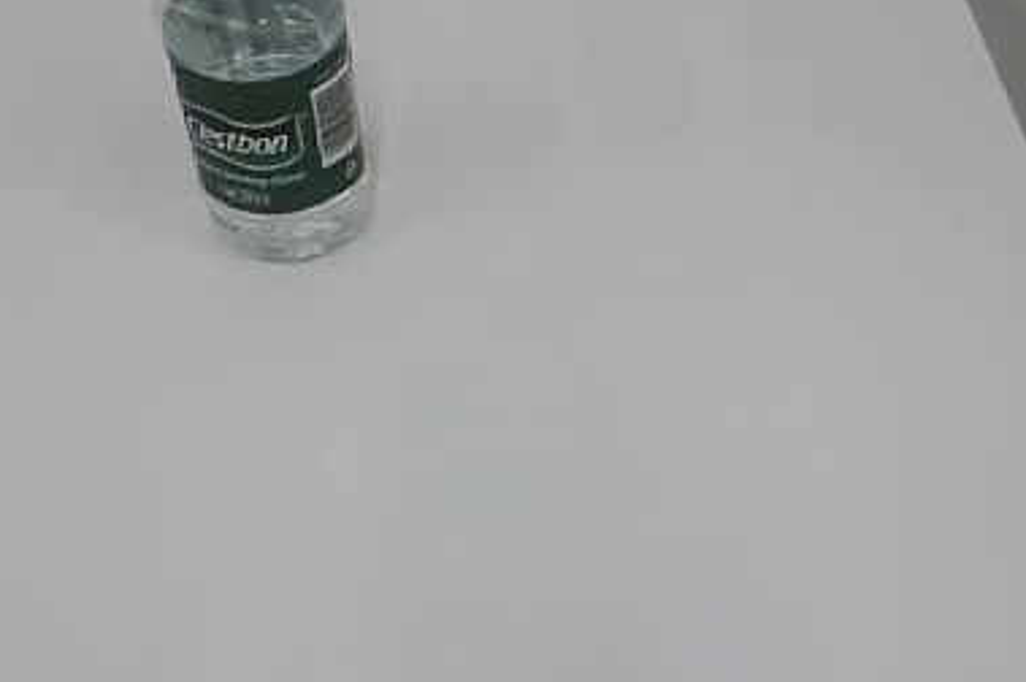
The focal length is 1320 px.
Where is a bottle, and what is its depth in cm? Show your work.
Pixel: (261, 90)
Edges: (174, 81), (350, 54)
Apparent size = √((350 − 174)² + (81 − 54)²) = 178 px
Actual size ≈ 5.4 cm
Distance = focal length × actual size / apparent size = 1320 × 5.4 / 178 = 40.0 cm
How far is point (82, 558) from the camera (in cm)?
38.3
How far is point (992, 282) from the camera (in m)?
0.456
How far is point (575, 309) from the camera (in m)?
0.447
